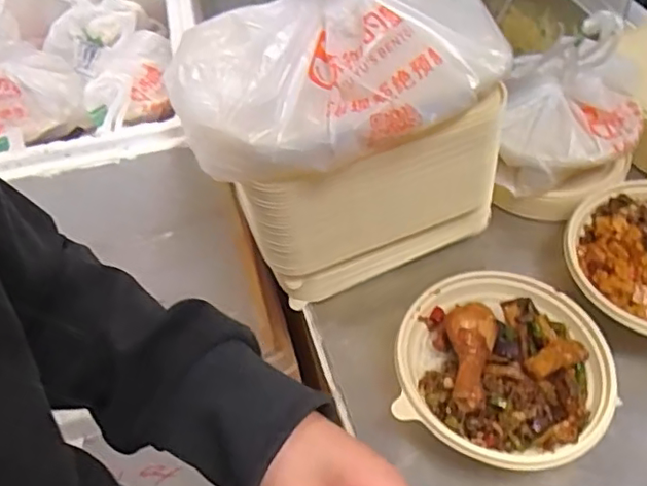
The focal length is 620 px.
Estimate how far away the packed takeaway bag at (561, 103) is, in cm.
66.0
